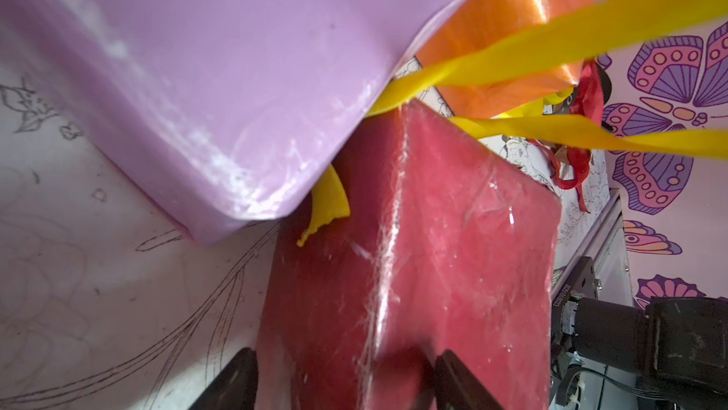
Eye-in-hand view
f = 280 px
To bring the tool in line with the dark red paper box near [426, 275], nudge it right.
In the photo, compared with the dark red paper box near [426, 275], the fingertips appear lower.
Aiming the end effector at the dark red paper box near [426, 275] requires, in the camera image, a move up.
